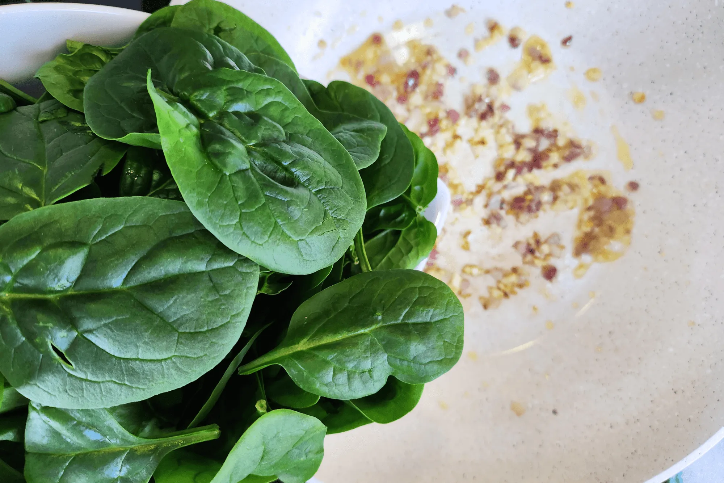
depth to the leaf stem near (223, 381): 19.7 cm
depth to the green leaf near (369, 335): 20.1 cm
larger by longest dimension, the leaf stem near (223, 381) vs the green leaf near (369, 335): the green leaf
